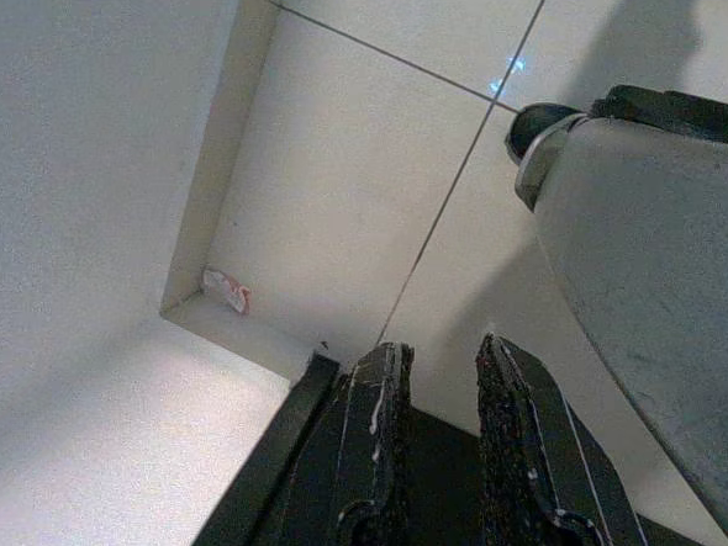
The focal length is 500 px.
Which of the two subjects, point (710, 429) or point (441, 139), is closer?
point (710, 429)

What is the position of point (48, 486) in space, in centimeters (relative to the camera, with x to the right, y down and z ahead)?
(-25.5, 17.3, 40.5)

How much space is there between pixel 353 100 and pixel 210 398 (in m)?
0.386

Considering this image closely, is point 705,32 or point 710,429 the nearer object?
point 710,429

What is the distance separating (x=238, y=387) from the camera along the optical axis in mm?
600

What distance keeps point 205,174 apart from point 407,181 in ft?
0.789

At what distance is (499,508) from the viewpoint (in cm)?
8.3

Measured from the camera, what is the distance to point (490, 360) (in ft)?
0.324

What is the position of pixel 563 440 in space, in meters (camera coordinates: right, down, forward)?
(0.030, 0.026, 0.076)

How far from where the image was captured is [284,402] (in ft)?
1.945

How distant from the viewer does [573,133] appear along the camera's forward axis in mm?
225

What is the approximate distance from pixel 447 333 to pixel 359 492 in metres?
0.608

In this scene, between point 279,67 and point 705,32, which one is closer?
point 705,32

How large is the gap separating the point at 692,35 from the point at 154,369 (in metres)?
0.672

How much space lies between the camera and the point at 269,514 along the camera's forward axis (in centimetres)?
45.3

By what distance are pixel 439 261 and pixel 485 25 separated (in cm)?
27.6

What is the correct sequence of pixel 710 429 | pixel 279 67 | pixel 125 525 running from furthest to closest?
pixel 279 67 > pixel 125 525 > pixel 710 429

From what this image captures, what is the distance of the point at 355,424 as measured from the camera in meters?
0.080

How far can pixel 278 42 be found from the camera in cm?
59.3

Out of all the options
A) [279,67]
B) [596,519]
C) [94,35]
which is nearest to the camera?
[596,519]

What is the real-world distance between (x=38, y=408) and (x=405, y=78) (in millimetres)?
507

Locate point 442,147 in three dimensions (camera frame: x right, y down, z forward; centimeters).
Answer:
(9.3, -14.9, 58.9)

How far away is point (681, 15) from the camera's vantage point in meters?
0.491
